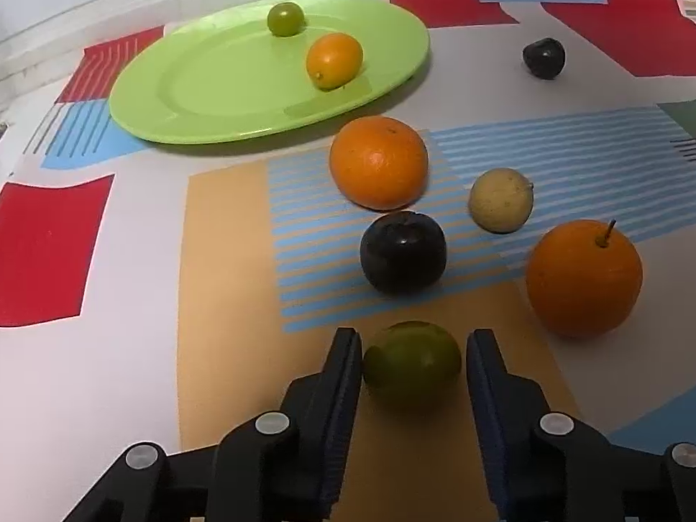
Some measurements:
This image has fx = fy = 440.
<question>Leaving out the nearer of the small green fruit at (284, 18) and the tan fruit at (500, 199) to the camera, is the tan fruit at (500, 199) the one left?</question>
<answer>no</answer>
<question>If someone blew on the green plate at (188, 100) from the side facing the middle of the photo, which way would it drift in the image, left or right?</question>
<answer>left</answer>
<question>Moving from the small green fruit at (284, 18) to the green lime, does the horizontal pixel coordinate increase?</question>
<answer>yes</answer>
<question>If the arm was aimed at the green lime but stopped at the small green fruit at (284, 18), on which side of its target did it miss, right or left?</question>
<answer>left</answer>
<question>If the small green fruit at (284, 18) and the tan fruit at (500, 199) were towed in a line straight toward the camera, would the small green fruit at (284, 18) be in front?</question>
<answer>no</answer>
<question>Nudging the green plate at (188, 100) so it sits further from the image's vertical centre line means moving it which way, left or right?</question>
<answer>left</answer>
